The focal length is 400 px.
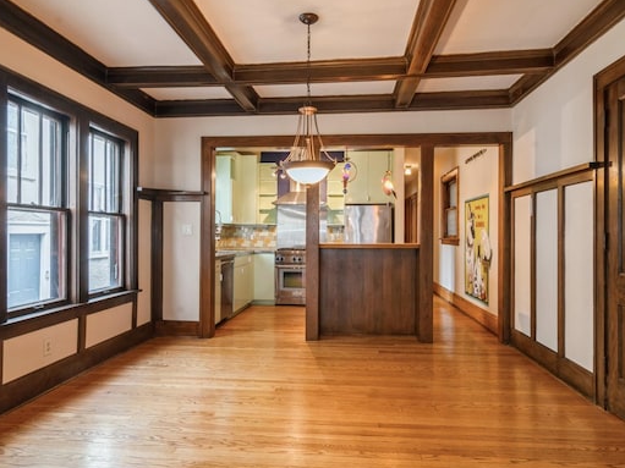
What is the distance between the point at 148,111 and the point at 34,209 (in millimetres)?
1896

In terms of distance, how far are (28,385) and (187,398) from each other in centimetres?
108

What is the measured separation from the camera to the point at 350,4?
2521 millimetres

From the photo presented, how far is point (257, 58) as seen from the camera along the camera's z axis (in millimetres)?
3356

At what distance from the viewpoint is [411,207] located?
794 centimetres

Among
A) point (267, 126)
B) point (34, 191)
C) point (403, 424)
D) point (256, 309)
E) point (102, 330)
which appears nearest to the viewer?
point (403, 424)

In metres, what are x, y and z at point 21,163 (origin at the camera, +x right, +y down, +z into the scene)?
(-2.06, -0.50, 2.82)

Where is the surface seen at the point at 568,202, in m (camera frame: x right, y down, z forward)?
(1.99, -0.25, 3.09)

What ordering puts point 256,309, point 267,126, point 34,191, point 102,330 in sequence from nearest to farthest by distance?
point 34,191, point 102,330, point 267,126, point 256,309

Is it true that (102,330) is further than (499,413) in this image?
Yes

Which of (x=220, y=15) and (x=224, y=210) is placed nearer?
(x=220, y=15)

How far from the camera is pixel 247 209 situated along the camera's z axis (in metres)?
6.91

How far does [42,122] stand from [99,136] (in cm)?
73

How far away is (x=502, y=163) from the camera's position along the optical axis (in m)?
4.23

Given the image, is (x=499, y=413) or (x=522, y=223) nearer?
(x=499, y=413)

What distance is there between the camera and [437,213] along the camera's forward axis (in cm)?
716

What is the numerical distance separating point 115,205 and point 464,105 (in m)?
3.73

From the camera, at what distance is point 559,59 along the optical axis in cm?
313

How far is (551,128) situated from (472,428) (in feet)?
8.27

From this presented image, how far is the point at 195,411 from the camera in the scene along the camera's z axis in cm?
264

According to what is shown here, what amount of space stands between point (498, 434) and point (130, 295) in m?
3.41

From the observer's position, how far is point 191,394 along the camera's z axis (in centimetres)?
291

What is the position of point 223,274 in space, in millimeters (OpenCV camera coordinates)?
(-1124, 505, 5044)
